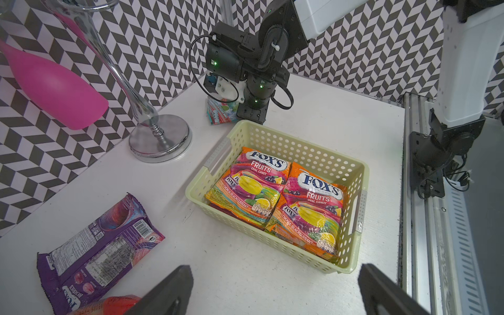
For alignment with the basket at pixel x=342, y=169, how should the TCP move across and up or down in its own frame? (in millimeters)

Move the gripper 164 mm right and 87 mm down.

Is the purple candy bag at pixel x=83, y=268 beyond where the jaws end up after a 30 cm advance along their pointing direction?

nope

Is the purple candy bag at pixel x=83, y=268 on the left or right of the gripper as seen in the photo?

My answer: left.

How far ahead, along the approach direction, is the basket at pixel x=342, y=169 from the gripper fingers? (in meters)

Estimated 0.276 m.

